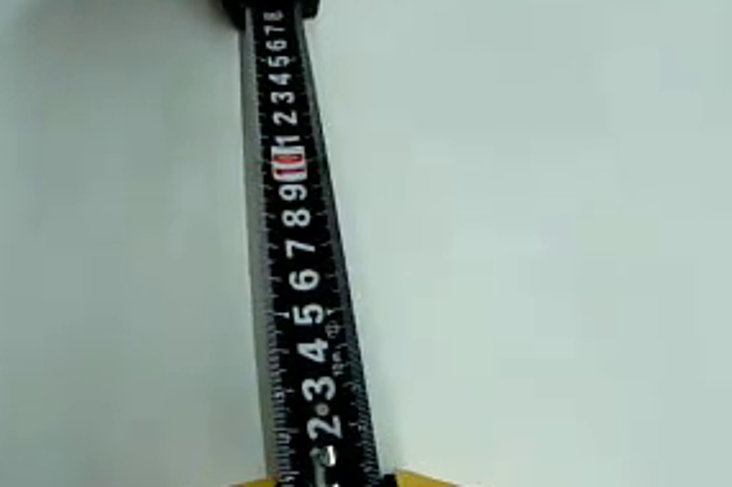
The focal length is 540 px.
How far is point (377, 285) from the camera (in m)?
0.151
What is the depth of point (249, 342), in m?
0.145
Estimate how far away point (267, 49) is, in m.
0.196
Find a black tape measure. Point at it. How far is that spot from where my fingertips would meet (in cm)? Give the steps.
Where the fingertips would meet: at (353, 458), depth: about 12.5 cm
Black tape measure: at (326, 467), depth: about 11.5 cm
Forward = object depth - fingertip depth = 11.5 - 12.5 = -1.0 cm
Right of the fingertips: about -0.7 cm
Down from the fingertips: about -0.2 cm
Straight-line distance = sqrt(forward^2 + right^2 + down^2) = sqrt((-1.0)^2 + (-0.7)^2 + (-0.2)^2) = 1.2 cm
